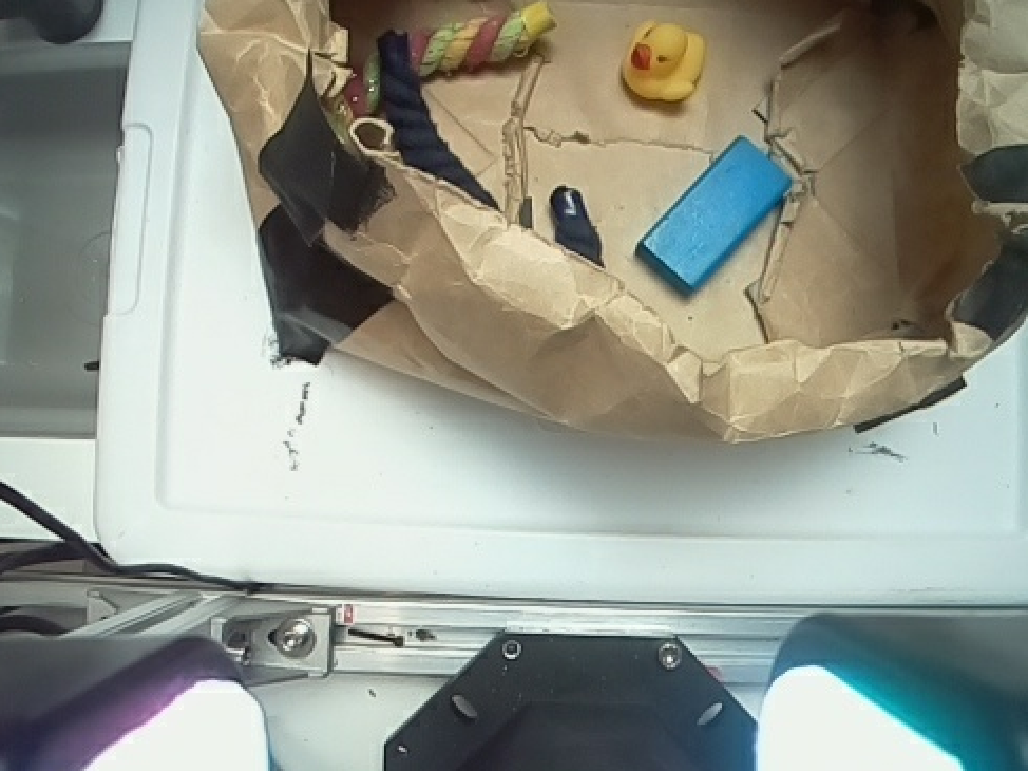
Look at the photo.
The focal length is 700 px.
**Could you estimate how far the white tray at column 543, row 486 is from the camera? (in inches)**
11.0 inches

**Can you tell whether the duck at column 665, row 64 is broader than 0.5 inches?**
yes

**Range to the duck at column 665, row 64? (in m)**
0.272 meters

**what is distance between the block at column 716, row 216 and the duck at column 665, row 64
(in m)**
0.064 meters

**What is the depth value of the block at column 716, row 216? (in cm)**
27.5 centimeters

